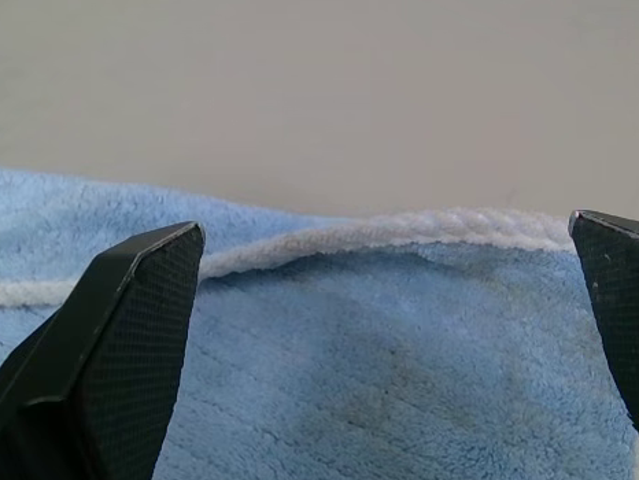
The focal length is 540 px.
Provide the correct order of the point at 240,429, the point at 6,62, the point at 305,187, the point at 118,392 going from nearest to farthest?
the point at 118,392 → the point at 240,429 → the point at 305,187 → the point at 6,62

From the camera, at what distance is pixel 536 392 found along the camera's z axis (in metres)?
0.12

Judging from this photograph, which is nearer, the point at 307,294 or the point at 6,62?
the point at 307,294

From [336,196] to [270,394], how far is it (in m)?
0.07

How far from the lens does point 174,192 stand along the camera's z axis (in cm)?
18.0

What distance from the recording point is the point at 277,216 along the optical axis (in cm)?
16.8

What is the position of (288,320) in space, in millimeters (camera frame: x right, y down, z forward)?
(-8, 21, 145)

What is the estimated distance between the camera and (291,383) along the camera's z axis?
13.4 centimetres

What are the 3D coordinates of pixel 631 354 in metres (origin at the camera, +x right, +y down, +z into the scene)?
(0.048, 0.018, 0.082)

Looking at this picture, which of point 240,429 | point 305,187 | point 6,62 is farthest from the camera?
point 6,62

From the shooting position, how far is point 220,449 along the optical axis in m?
0.12

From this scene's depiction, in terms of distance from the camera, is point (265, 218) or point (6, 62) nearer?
point (265, 218)

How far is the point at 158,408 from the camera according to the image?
0.08 metres

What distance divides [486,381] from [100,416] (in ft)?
0.30

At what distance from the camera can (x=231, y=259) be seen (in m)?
0.15

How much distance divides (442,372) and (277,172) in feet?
0.33

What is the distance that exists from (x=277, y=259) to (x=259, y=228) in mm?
15

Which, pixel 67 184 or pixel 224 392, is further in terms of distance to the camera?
pixel 67 184

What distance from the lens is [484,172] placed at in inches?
7.57

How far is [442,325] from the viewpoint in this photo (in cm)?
13.9

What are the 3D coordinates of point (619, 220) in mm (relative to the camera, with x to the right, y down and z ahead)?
(52, -3, 91)

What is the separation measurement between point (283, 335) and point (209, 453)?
0.03m

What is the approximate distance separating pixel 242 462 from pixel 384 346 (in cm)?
4.3
